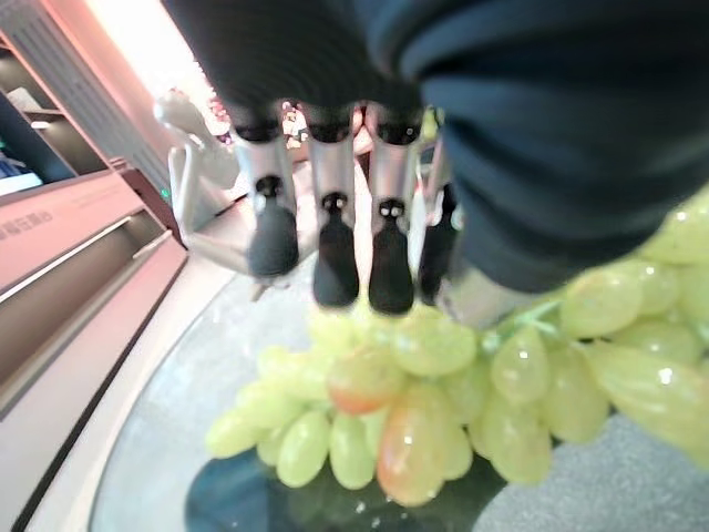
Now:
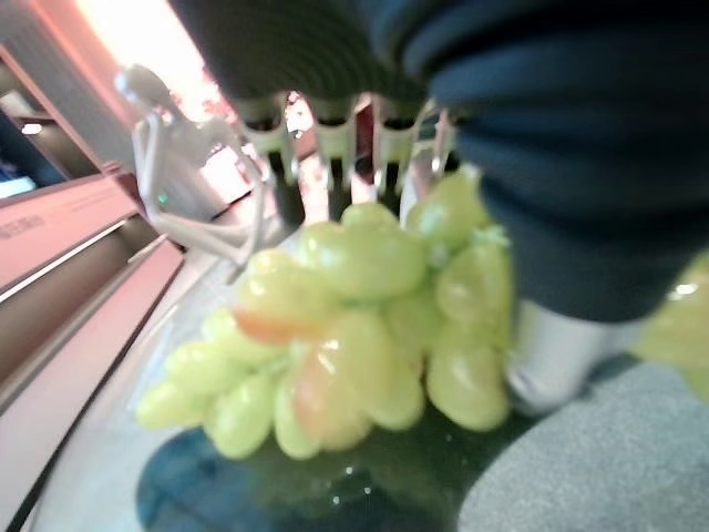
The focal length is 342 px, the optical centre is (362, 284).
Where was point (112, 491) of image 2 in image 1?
[163, 504]
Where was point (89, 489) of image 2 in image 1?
[139, 500]
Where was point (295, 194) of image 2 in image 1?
moved
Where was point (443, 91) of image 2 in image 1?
on the gripper
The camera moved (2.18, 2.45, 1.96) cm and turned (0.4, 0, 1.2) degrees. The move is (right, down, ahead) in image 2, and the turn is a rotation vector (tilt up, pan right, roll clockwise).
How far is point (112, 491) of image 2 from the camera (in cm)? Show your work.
Match in image 1: (163, 504)
Lens distortion: small
With the camera's turn undone = (163, 504) rotated by (-0.4, 0, -1.2) degrees = (167, 512)
Parallax in x = 167 − 112 = 55 px
Pixels from centre = 167 − 362 = -195 px
Depth = (focal length × move right − pixels from centre × move ahead) ÷ parallax = (342 × 2.18 − (-195) × 1.96) ÷ 55 = (745.56 − (-382.2)) ÷ 55 = 1127.76 ÷ 55 = 20.5 cm
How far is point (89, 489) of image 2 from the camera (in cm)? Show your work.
Match in image 1: (139, 500)
Lens distortion: small
With the camera's turn undone = (139, 500) rotated by (-0.4, 0, -1.2) degrees = (143, 508)
Parallax in x = 143 − 89 = 54 px
Pixels from centre = 143 − 362 = -219 px
Depth = (focal length × move right − pixels from centre × move ahead) ÷ parallax = (342 × 2.18 − (-219) × 1.96) ÷ 54 = (745.56 − (-429.24)) ÷ 54 = 1174.8 ÷ 54 = 21.8 cm
